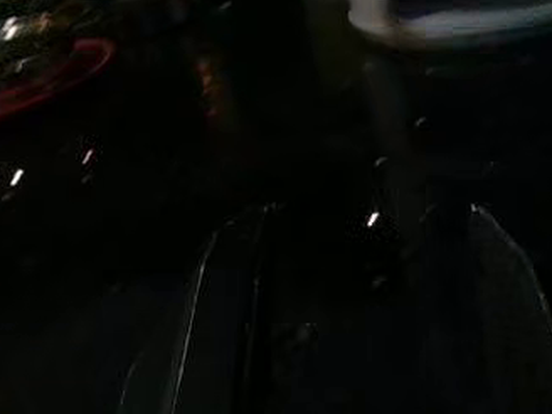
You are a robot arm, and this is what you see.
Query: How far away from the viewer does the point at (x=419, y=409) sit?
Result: 219 mm
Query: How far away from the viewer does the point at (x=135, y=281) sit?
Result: 322 mm
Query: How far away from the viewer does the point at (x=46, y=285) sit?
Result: 340 mm
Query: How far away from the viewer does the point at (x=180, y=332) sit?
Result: 80 mm
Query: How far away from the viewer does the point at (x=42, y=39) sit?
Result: 633 mm
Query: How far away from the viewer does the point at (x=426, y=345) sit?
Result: 241 mm
